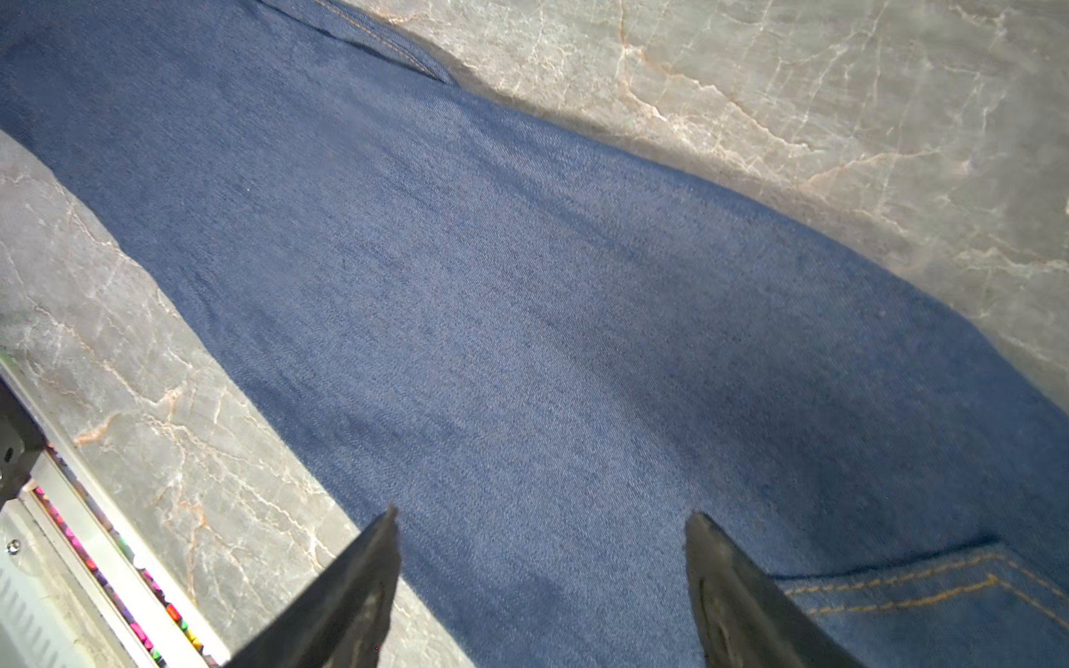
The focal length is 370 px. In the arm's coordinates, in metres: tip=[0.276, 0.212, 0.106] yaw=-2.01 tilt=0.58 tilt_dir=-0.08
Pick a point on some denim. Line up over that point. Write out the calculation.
Denim: at (521, 290)
Spot straight below the gripper: (574, 449)
Offset right in the picture ≈ -0.026 m
Offset up in the picture ≈ 0.074 m
Picture right, in the arm's axes = (cos(yaw), sin(yaw)) = (cos(-2.01), sin(-2.01)) = (-0.425, -0.905)
Picture up, in the arm's axes = (-sin(yaw), cos(yaw)) = (0.905, -0.425)
Move = offset right × picture right + offset up × picture up = -0.026 × (-0.425, -0.905) + 0.074 × (0.905, -0.425) = (0.078, -0.008) m
New position = tip + move = (0.276, 0.212) + (0.078, -0.008) = (0.354, 0.204) m
Length of the move = √(0.078² + (-0.008)²) = 0.078 m
Lined up before the move (within 0.02 m)? 0.078 ≥ 0.02, so no
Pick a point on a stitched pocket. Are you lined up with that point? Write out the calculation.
Stitched pocket: at (897, 596)
Spot straight below the gripper: (574, 449)
Offset right in the picture ≈ 0.131 m
Offset up in the picture ≈ -0.050 m
Picture right, in the arm's axes = (cos(yaw), sin(yaw)) = (cos(-2.01), sin(-2.01)) = (-0.425, -0.905)
Picture up, in the arm's axes = (-sin(yaw), cos(yaw)) = (0.905, -0.425)
Move = offset right × picture right + offset up × picture up = 0.131 × (-0.425, -0.905) + (-0.050) × (0.905, -0.425) = (-0.101, -0.097) m
New position = tip + move = (0.276, 0.212) + (-0.101, -0.097) = (0.175, 0.115) m
Length of the move = √((-0.101)² + (-0.097)²) = 0.140 m
Lined up (within 0.02 m)? 0.140 ≥ 0.02, so no
